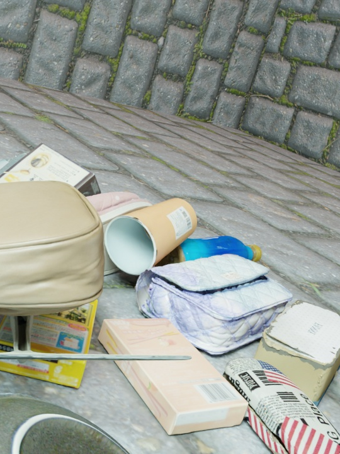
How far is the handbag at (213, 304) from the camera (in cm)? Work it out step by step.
Edge pixels: (136, 298), (292, 298)
True span ~ 19.9 cm
Apparent span = 292 - 136 = 156 px
Focal length ~ 580 px
Depth = focal length * true span / apparent span = 580 * 19.9 / 156 = 74.0 cm
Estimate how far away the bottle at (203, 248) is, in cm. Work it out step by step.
Edge pixels: (161, 260), (261, 256)
True span ~ 15.6 cm
Apparent span = sqrt((261 - 161)**2 + (260 - 256)**2) = 100 px
Depth = focal length * true span / apparent span = 580 * 15.6 / 100 = 90.5 cm
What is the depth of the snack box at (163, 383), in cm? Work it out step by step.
Edge pixels: (111, 318), (218, 428)
True span ~ 15.3 cm
Apparent span = sqrt((218 - 111)**2 + (428 - 318)**2) = 153 px
Depth = focal length * true span / apparent span = 580 * 15.3 / 153 = 58.0 cm
